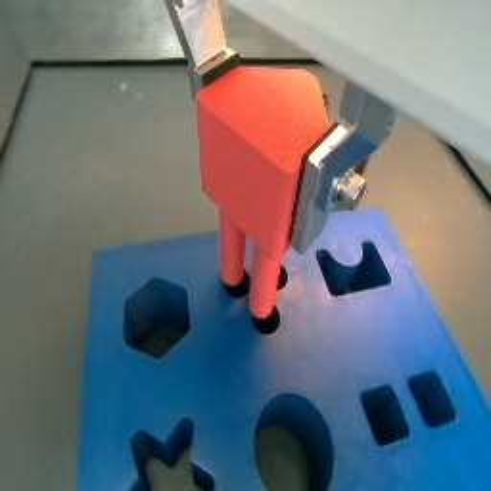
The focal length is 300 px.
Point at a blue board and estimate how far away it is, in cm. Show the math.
Position in the image: (361, 365)
Edges: (87, 350), (457, 350)
Size in the image = 457 - 87 = 370 px
Real size ≈ 22.8 cm
Depth = focal length · real size / size in the image = 300 · 22.8 / 370 = 18.5 cm
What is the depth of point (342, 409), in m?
0.17
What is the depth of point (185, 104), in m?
0.39
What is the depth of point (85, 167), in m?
0.31
